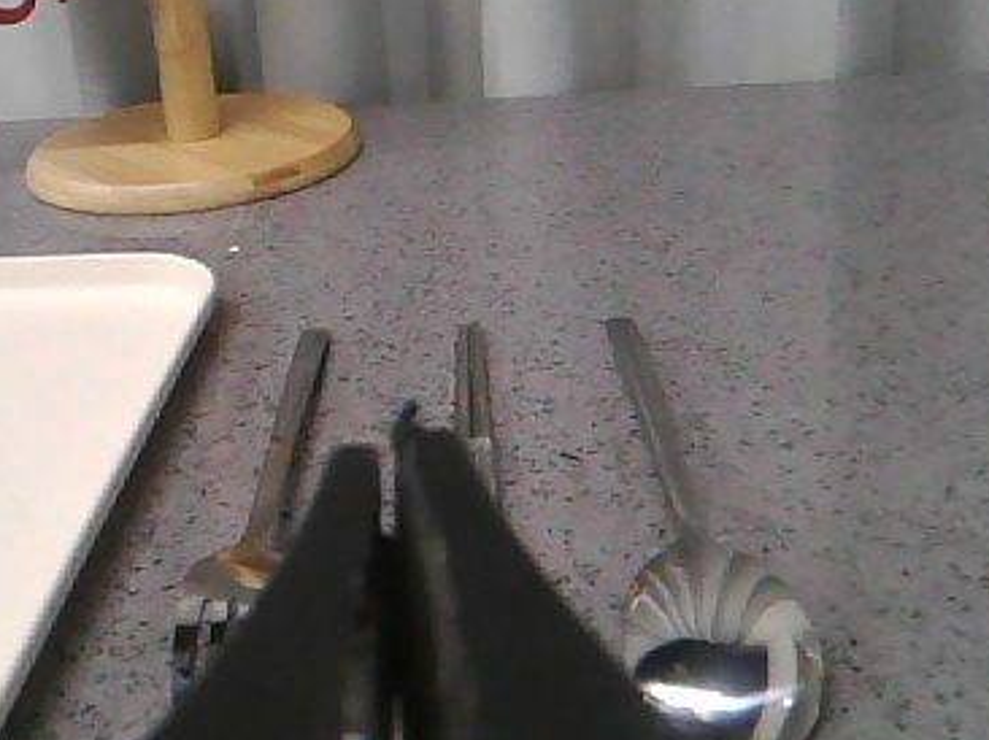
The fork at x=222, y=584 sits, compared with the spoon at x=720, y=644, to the left in the photo.
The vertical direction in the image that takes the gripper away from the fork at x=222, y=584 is up.
